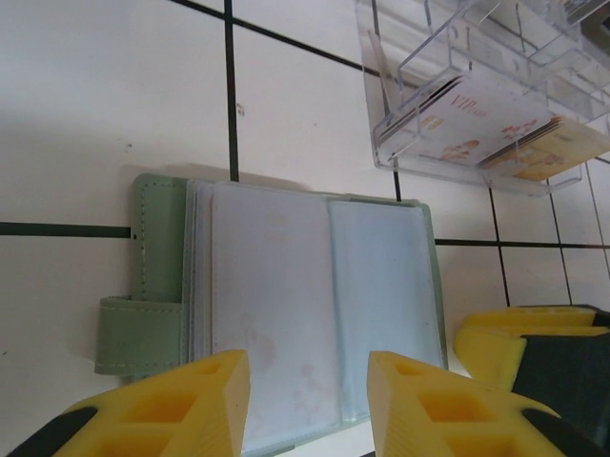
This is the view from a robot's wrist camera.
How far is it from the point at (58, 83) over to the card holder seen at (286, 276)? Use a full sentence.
The distance of the point at (58, 83) from the card holder seen at (286, 276) is about 10.3 cm.

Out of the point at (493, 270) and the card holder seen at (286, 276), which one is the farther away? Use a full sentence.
Out of the point at (493, 270) and the card holder seen at (286, 276), the one further from the camera is the point at (493, 270).

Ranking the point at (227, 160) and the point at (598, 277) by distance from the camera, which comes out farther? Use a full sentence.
Comparing how far the point at (227, 160) and the point at (598, 277) are from the camera, the farther is the point at (598, 277).

